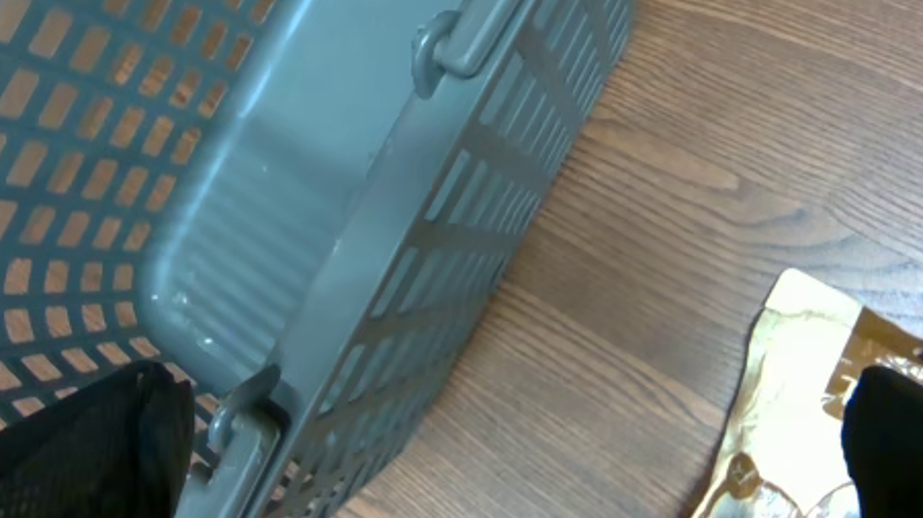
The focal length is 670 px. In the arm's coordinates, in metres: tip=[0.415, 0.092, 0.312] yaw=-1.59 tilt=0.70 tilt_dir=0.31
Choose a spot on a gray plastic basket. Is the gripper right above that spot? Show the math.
Gray plastic basket: at (236, 25)
Going straight down, the gripper lands at: (635, 328)
Error right in the image ≈ -0.251 m
Error up in the image ≈ 0.191 m
Image right, in the arm's axes = (cos(yaw), sin(yaw)) = (cos(-1.59), sin(-1.59)) = (-0.019, -1.000)
Image up, in the arm's axes = (-sin(yaw), cos(yaw)) = (1.000, -0.019)
Move = error right × image right + error up × image up = -0.251 × (-0.019, -1.000) + 0.191 × (1.000, -0.019) = (0.196, 0.247) m
Target = tip + move = (0.415, 0.092) + (0.196, 0.247) = (0.611, 0.339) m
Distance to move = √(0.196² + 0.247²) = 0.315 m
Lined up (within 0.02 m)? 0.315 ≥ 0.02, so no
